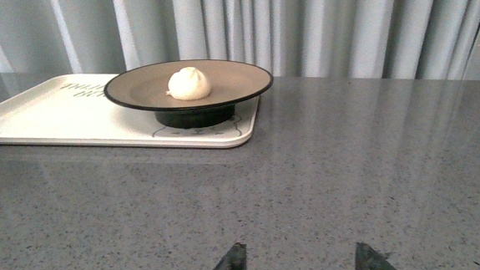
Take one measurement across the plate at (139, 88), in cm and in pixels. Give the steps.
Physical size ≈ 22.4 cm
Edge pixels: (104, 90), (272, 81)
Apparent size = √((272 − 104)² + (90 − 81)²) = 168 px
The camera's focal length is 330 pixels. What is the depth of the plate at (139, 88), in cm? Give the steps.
Depth = focal length × physical size / apparent size = 330 × 22.4 / 168 = 44.0 cm
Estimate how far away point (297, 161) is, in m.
0.38
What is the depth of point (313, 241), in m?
0.26
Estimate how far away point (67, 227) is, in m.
0.28
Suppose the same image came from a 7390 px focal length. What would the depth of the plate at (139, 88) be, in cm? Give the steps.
Depth = focal length × physical size / apparent size = 7390 × 22.4 / 168 = 985.3 cm
